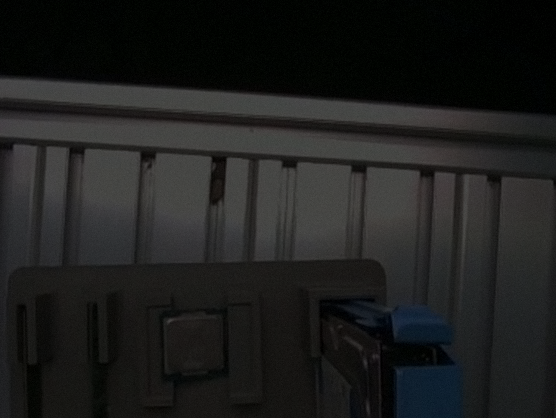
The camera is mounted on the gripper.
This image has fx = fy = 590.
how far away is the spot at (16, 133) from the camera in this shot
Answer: 13.0 inches.
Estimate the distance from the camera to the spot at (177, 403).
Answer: 12.3 inches.
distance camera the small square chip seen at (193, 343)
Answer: 12.1 inches.
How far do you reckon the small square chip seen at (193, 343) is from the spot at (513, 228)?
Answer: 7.7 inches.
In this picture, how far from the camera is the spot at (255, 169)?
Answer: 13.2 inches.
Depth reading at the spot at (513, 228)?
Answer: 13.3 inches.
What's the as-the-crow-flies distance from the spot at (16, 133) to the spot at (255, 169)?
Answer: 5.3 inches.
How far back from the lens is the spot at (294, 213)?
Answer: 13.2 inches.
